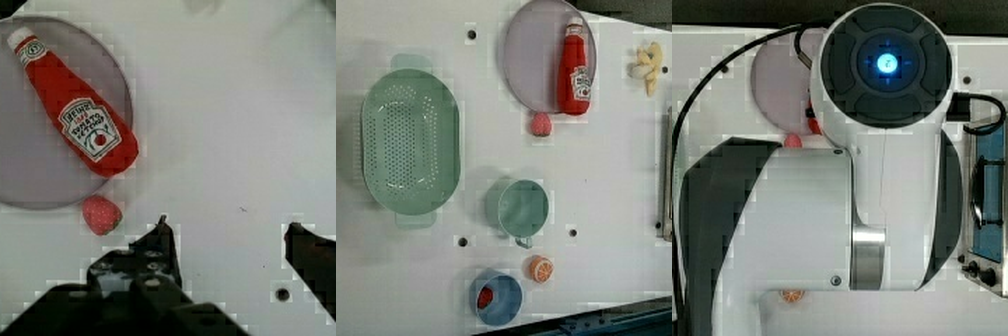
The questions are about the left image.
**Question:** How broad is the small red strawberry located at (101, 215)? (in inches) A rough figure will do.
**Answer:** About 2 inches, judging by the image.

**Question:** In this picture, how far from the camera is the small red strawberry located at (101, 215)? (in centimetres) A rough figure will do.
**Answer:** Close to 52 centimetres.

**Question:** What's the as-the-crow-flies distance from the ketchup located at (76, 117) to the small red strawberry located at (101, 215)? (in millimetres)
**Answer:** 121 millimetres or so.

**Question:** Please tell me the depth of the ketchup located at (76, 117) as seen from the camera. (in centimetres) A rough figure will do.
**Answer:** Its depth is about 49 centimetres.

